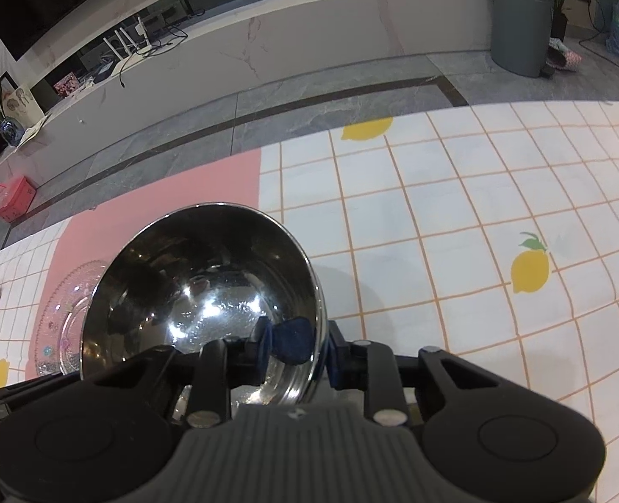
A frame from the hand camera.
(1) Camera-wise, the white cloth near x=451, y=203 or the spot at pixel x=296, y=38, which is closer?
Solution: white cloth near x=451, y=203
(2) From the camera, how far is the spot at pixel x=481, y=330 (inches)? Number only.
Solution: 6.9
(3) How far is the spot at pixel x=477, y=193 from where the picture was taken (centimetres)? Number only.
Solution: 22.6
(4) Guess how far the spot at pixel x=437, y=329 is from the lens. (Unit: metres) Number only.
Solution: 0.184
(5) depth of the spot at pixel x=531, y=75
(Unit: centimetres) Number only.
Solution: 88.3
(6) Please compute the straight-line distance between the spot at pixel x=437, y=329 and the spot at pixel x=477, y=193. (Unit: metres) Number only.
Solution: 0.117
